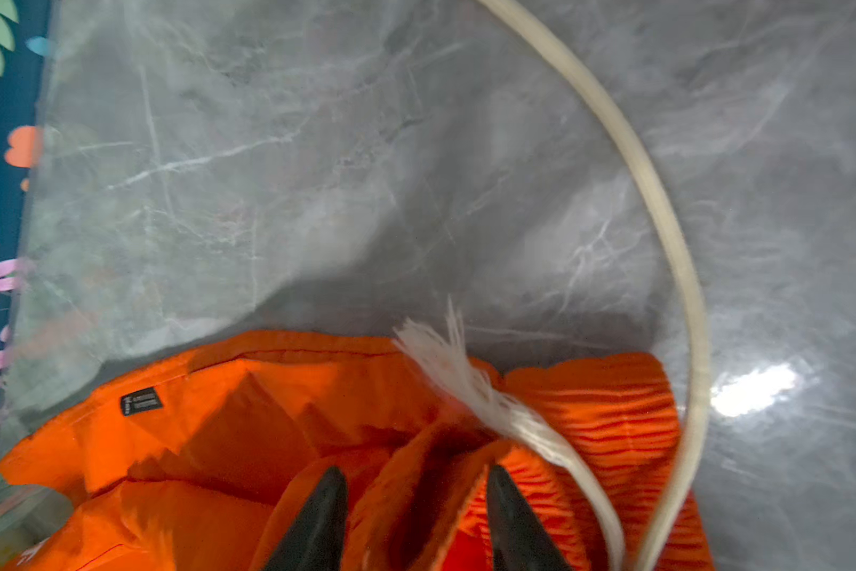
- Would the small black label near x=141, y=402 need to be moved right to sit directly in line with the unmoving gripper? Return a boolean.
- True
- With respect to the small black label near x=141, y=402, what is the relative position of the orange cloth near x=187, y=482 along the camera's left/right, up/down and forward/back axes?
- 2.9 cm to the right, then 5.0 cm down, then 0.2 cm forward.
